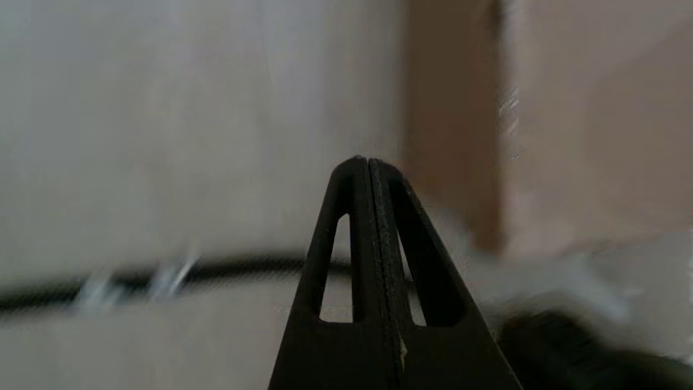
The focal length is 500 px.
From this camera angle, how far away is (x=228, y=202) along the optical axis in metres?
0.412

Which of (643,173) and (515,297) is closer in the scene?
(643,173)

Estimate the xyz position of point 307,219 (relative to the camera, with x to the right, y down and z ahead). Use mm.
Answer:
(-36, 22, 439)

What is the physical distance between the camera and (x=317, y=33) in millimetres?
384

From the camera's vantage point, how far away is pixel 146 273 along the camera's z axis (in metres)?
0.412

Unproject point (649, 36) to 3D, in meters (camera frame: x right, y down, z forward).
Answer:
(0.196, -0.103, 0.326)

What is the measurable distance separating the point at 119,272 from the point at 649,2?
436mm

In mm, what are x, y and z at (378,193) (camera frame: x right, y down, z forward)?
(7, 0, 111)

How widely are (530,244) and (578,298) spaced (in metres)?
0.278

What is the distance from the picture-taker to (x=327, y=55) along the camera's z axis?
0.392 meters

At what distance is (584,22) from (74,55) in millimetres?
342

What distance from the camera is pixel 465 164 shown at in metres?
0.360

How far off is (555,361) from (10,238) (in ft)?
1.640

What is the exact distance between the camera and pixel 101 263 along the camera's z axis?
39.8cm

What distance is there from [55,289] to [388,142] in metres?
0.307

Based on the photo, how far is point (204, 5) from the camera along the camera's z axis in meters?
0.354

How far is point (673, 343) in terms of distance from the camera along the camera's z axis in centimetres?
64.2

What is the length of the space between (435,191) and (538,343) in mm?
226

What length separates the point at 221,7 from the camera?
1.173 ft

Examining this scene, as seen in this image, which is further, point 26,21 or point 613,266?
point 613,266

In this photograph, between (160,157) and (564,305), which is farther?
(564,305)
